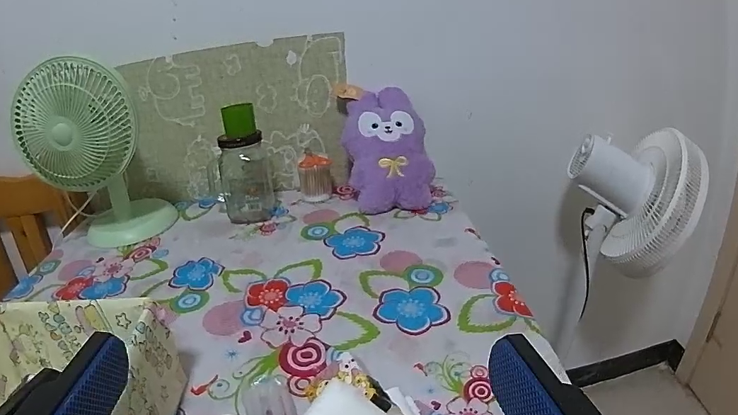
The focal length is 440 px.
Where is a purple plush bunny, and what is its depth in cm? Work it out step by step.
Position in the image: (383, 134)
Endpoints: (352, 160), (423, 144)
Apparent size = √((423 − 352)² + (160 − 144)²) = 73 px
True size ≈ 12.2 cm
Depth = focal length × true size ÷ apparent size = 440 × 12.2 ÷ 73 = 73.5 cm
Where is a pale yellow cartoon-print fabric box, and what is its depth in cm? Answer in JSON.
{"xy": [10, 342], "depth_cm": 35.6}
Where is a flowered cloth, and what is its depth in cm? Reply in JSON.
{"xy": [402, 291], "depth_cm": 48.4}
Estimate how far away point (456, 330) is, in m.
0.408
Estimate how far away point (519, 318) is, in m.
0.406
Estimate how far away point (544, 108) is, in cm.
75.8
